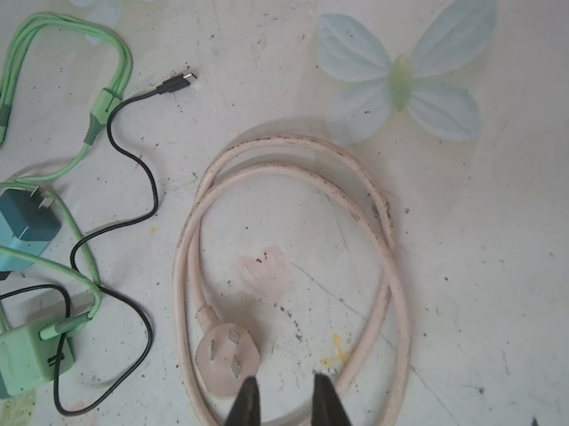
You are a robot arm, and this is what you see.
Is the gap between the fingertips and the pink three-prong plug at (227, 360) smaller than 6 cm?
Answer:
No.
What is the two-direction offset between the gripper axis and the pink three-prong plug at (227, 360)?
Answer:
3.0 cm to the left / 6.5 cm down.
